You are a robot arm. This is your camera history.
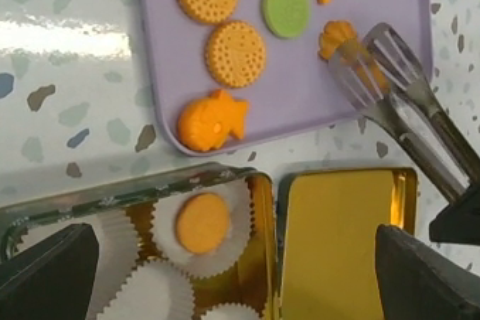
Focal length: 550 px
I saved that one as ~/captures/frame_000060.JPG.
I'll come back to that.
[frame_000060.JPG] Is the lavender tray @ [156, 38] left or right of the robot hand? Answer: Left.
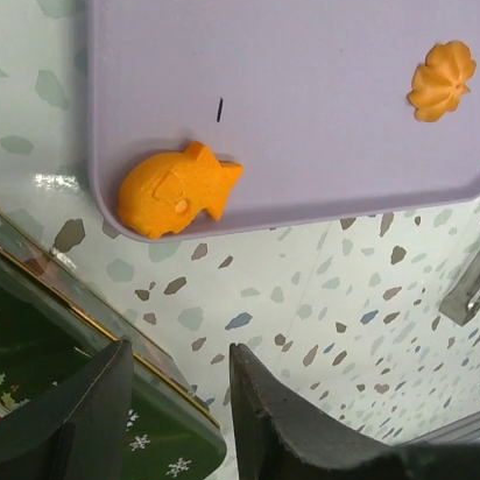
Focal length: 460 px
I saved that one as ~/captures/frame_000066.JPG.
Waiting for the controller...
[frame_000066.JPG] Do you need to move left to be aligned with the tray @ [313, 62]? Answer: No.
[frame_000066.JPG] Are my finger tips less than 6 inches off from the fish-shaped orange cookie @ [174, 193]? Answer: Yes.
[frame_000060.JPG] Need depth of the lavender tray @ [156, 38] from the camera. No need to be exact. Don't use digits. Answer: Fourteen inches.
